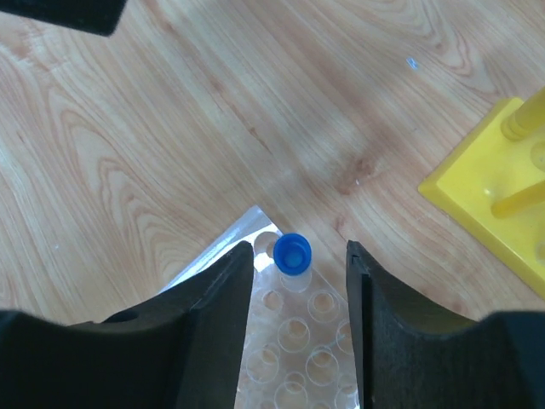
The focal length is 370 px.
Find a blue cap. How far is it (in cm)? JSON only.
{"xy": [291, 250], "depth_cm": 12.0}
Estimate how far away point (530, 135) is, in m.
0.201
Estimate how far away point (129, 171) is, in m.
0.217
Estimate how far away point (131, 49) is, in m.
0.234
